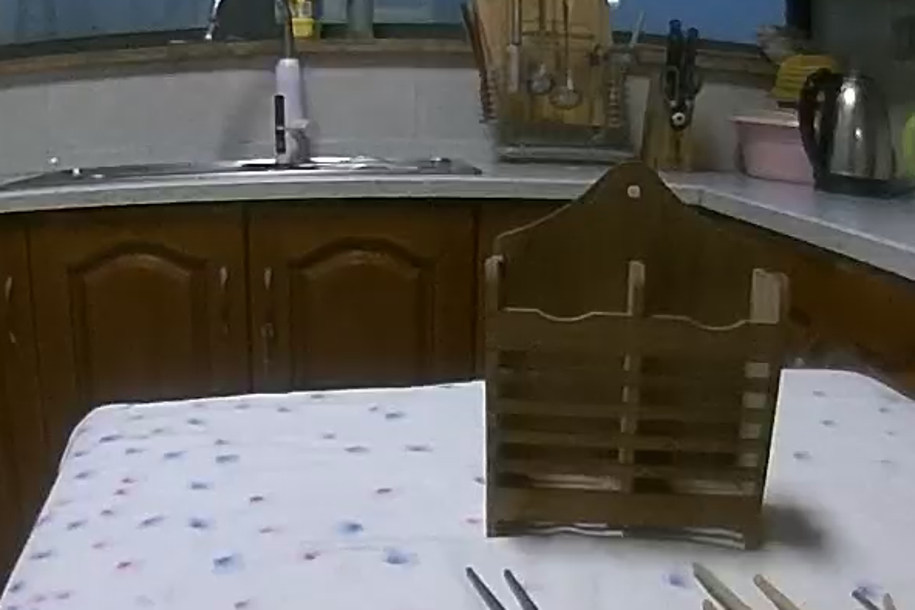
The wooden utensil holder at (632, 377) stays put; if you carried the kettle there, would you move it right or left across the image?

Left

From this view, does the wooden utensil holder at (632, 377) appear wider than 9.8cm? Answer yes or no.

Yes

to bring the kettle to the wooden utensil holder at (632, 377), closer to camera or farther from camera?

Closer

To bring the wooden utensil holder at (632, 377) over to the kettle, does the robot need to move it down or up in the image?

Up

